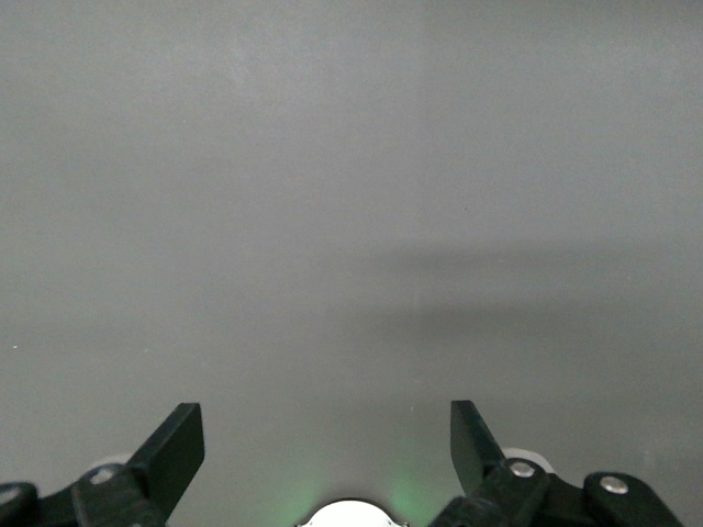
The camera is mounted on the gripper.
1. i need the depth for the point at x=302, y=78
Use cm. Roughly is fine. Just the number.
50
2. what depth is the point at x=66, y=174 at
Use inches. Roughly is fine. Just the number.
21
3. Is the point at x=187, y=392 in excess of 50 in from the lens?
Nope
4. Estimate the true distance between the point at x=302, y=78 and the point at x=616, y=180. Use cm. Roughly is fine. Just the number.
41
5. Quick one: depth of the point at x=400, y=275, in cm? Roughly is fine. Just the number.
57
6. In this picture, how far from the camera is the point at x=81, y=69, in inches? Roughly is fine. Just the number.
20
